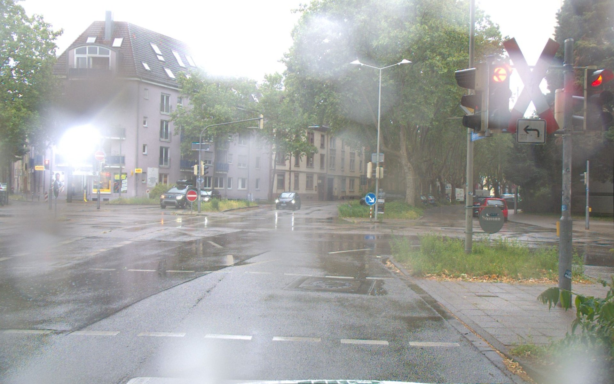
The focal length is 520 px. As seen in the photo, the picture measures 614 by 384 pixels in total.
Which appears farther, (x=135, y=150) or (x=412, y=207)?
(x=135, y=150)

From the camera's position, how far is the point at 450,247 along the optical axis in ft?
38.2

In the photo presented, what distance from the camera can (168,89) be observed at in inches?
2217

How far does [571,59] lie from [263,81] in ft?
199

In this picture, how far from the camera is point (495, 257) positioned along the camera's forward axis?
411 inches

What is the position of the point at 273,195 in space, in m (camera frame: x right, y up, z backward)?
(-5.50, -0.83, -73.31)

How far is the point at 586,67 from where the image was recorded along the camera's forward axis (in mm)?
7008

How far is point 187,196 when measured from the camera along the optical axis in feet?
96.8

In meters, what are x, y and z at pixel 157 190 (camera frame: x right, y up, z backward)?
(-14.50, -0.15, -48.33)

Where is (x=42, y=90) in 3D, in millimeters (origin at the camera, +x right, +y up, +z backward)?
(-19331, 6722, -37036)

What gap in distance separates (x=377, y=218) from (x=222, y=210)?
11427mm

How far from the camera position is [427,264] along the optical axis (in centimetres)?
992

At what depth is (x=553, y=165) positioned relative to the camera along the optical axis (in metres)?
39.8

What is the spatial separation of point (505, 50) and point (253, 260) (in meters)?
6.08

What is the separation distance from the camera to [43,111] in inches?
1646

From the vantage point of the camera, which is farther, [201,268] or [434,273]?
[201,268]

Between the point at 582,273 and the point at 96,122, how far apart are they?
5194cm

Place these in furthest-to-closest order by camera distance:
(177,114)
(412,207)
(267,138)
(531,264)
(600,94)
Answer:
(267,138), (177,114), (412,207), (531,264), (600,94)

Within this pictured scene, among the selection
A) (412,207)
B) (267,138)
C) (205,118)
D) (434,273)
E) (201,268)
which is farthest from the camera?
(267,138)

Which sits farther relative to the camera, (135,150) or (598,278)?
(135,150)

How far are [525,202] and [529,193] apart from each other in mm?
1194

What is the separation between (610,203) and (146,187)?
51686 millimetres

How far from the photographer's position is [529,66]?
7.00m
